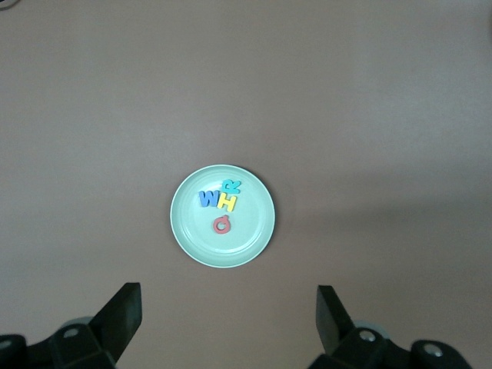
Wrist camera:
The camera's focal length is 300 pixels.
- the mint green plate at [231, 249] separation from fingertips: 43.6 centimetres
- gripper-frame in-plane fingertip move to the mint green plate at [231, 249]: left by 2.4 centimetres, down by 9.8 centimetres
